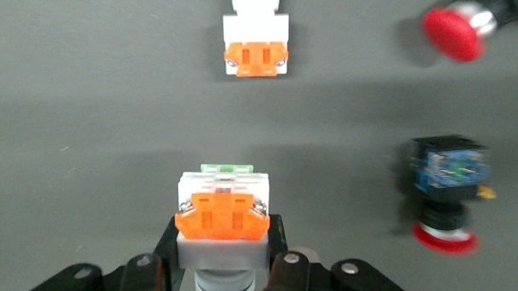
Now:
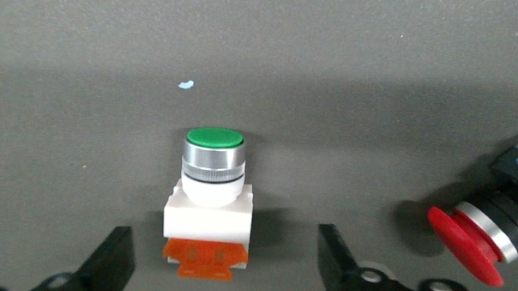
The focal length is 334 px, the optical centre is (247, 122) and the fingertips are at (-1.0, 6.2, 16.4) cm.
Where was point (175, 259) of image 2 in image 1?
[233, 62]
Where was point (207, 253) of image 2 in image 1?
[257, 53]
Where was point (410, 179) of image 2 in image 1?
out of view
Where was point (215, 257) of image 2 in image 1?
[263, 56]
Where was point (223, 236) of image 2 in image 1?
[267, 38]
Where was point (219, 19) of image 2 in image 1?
out of view
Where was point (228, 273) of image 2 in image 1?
[274, 69]
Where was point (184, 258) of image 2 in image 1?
[240, 60]
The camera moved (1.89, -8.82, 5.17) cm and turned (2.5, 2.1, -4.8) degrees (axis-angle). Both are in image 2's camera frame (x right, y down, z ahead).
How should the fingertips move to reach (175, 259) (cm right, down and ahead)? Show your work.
Same point in image 1: (233, 62)
Lens distortion: small
Corrected for the turn = (233, 62) rotated by (-2.5, -2.1, 4.8) degrees = (225, 75)
Disparity in y = 75 - 259 = -184 px
Pixels from centre = 75 - 122 = -47 px
Depth = (focal length * move down - pixels from centre * move ahead) / disparity = (334 * (-8.82) - (-47) * 5.17) / (-184) = (-2945.88 - (-242.99)) / (-184) = -2702.89 / (-184) = 14.7 cm
Right of the camera = (x - centre x) * depth / focal length = (175 - 247) * 14.7 / 334 = -3.2 cm
Down from the camera = (y - centre y) * depth / focal length = (259 - 122) * 14.7 / 334 = 6.0 cm
Offset = (right, down, depth) - fingertips = (-3.2, 6.0, 14.7) - (-1.0, 6.2, 16.4) = (-2.2, -0.2, -1.7) cm
Between the fingers? maybe
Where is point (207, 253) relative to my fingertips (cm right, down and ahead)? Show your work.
Same point in image 1: (257, 53)
Lens distortion: small
Corrected for the turn = (257, 53) rotated by (-2.5, -2.1, 4.8) degrees = (250, 69)
Disparity in y = 69 - 253 = -184 px
Pixels from centre = 69 - 122 = -53 px
Depth = (focal length * move down - pixels from centre * move ahead) / disparity = (334 * (-8.82) - (-53) * 5.17) / (-184) = (-2945.88 - (-274.01)) / (-184) = -2671.87 / (-184) = 14.5 cm
Right of the camera = (x - centre x) * depth / focal length = (207 - 247) * 14.5 / 334 = -1.7 cm
Down from the camera = (y - centre y) * depth / focal length = (253 - 122) * 14.5 / 334 = 5.7 cm
Offset = (right, down, depth) - fingertips = (-1.7, 5.7, 14.5) - (-1.0, 6.2, 16.4) = (-0.7, -0.5, -1.9) cm
Between the fingers? yes
